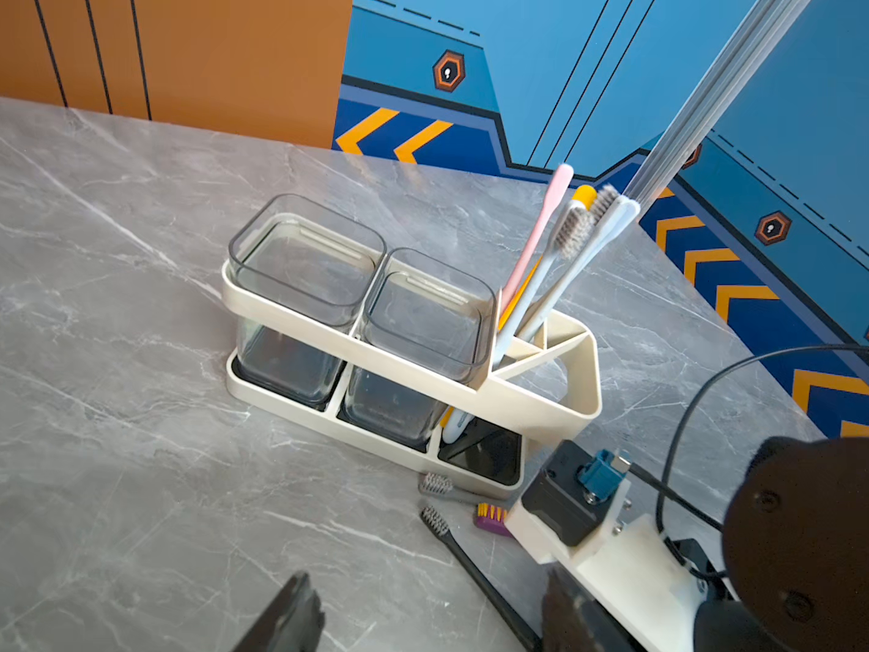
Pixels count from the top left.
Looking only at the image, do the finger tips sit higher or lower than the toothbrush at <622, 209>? Lower.
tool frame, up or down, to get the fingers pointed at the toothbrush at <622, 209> Up.
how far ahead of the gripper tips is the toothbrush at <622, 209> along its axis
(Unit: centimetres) 17.4 cm.
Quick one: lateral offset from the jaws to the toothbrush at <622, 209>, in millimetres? Right by 104 mm.
